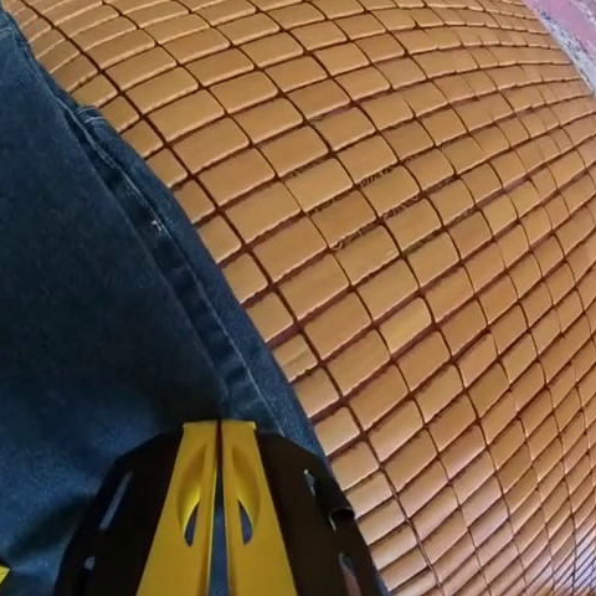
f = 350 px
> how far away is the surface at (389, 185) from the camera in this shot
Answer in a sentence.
The surface at (389, 185) sits about 228 mm away.
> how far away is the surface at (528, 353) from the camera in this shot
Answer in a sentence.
The surface at (528, 353) sits about 249 mm away.
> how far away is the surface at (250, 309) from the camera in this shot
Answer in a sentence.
The surface at (250, 309) sits about 187 mm away.
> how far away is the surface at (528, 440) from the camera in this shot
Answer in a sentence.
The surface at (528, 440) sits about 241 mm away.
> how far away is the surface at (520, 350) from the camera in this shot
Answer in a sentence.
The surface at (520, 350) sits about 247 mm away.
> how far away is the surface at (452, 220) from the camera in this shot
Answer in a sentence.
The surface at (452, 220) sits about 240 mm away.
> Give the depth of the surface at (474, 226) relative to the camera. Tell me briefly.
Close to 245 mm.
